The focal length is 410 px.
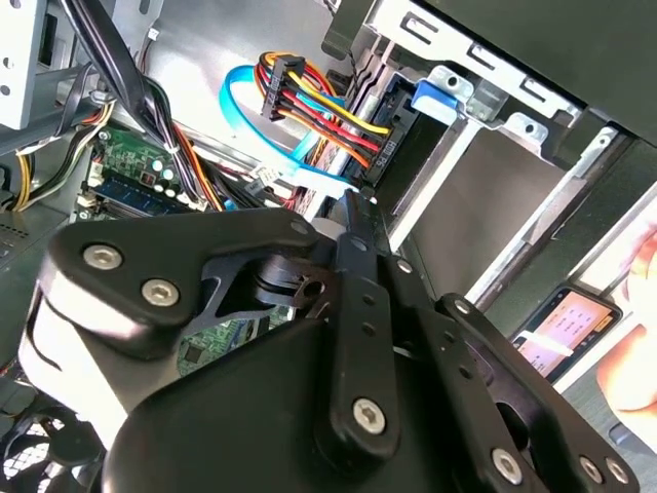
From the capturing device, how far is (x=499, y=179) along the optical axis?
0.231 metres

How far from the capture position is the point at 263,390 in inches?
2.77

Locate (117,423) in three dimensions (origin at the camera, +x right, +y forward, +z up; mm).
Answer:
(-33, 63, -28)

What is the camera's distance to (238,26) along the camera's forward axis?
0.909 ft

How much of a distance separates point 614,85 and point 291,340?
5.28 inches

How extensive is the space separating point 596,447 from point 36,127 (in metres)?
0.274

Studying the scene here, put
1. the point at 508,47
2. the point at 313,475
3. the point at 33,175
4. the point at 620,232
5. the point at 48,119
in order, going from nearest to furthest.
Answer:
the point at 313,475
the point at 508,47
the point at 48,119
the point at 33,175
the point at 620,232

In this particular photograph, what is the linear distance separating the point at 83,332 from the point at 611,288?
0.440m

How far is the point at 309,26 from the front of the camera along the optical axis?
276 millimetres

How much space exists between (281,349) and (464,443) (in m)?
0.037

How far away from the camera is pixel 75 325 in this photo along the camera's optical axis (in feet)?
0.229

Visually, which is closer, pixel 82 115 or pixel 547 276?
pixel 547 276

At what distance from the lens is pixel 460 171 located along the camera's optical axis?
0.290 metres

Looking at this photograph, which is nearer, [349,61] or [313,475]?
[313,475]

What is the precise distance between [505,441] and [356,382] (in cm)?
2.8

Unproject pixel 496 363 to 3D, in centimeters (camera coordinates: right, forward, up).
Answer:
(4.3, 10.4, -3.1)

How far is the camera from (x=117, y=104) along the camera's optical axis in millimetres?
292

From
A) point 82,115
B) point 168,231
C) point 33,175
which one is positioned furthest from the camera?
point 33,175

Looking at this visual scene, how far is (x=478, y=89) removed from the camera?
14.9 centimetres

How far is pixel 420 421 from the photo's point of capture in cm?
7.7

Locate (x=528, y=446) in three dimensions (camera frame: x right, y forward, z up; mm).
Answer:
(46, 92, -46)

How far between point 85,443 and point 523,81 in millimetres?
380
